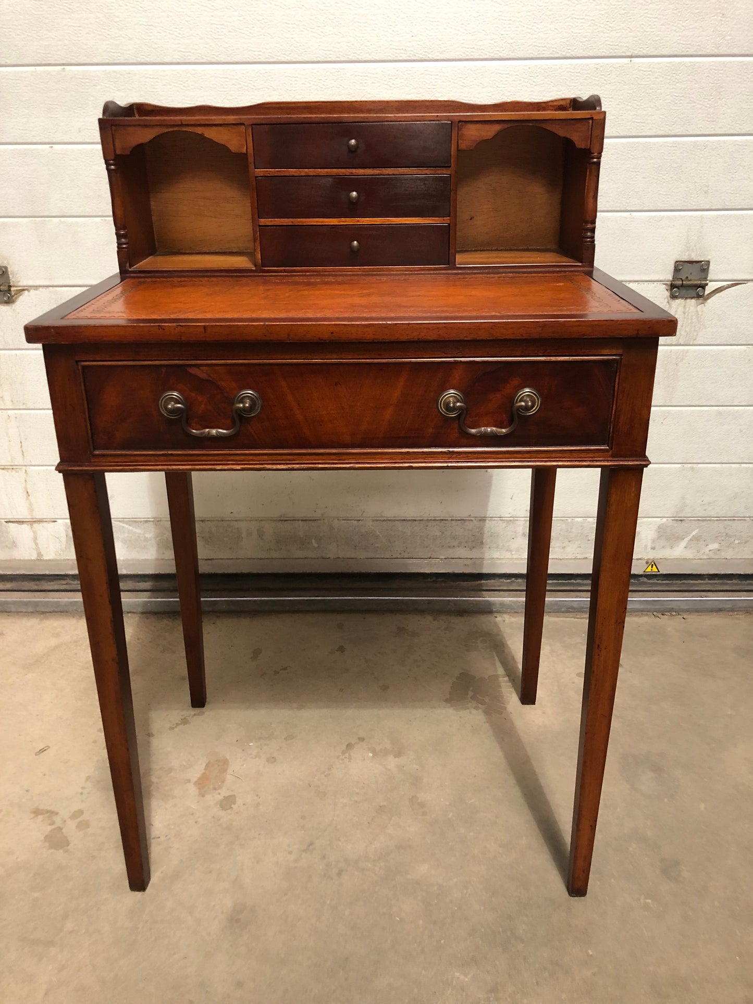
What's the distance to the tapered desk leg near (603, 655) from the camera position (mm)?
The tapered desk leg near (603, 655) has a depth from the camera of 1179 mm.
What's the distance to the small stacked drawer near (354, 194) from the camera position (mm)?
The small stacked drawer near (354, 194) has a depth from the camera of 1305 mm.
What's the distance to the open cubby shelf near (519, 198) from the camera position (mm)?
The open cubby shelf near (519, 198) has a depth from the camera of 1383 mm.
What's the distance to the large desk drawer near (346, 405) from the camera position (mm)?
The large desk drawer near (346, 405) has a depth from the camera of 1085 mm.
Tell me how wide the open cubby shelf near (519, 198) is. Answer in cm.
The real width of the open cubby shelf near (519, 198) is roughly 16.2 cm.
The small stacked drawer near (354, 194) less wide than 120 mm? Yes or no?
no
